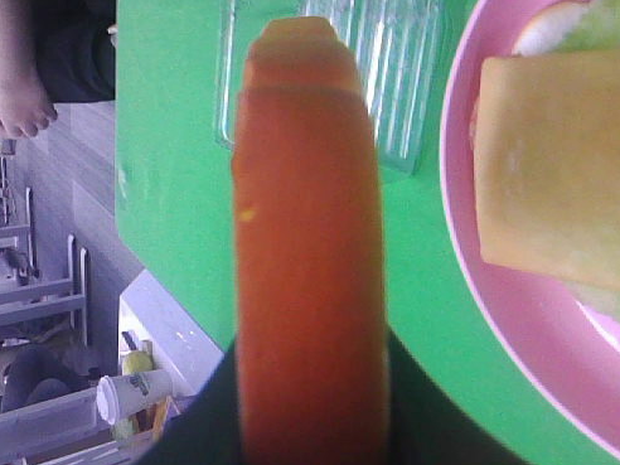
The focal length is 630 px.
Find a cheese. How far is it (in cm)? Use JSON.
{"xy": [590, 166], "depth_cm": 21.2}
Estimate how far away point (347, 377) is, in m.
0.074
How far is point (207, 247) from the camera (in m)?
0.528
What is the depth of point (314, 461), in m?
0.074
